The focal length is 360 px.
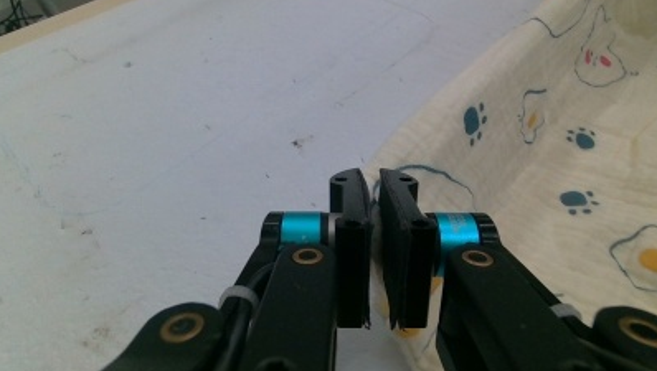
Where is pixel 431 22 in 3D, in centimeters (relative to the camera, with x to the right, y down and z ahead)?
(8.3, -13.1, 28.3)

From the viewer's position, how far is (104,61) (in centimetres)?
26.6

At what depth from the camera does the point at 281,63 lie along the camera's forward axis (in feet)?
0.833

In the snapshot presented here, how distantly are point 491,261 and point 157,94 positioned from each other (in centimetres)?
23.5

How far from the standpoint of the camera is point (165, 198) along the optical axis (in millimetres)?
184

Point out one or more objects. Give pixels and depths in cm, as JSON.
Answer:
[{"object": "cloth", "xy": [563, 134], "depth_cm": 19.5}]

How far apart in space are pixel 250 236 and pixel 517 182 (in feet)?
0.440

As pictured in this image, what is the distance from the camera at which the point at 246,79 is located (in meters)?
0.244

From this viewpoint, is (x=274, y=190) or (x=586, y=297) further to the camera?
(x=274, y=190)

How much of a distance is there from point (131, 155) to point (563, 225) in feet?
0.744

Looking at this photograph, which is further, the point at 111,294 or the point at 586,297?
the point at 111,294

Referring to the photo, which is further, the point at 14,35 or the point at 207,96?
the point at 14,35

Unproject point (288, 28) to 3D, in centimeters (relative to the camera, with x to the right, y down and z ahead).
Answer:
(-3.2, -12.5, 28.3)

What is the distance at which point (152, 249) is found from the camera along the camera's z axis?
16.6cm

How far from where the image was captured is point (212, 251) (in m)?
0.164

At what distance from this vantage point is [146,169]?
19.7 centimetres

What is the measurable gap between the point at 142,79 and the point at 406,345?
240mm

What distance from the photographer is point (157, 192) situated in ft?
0.611
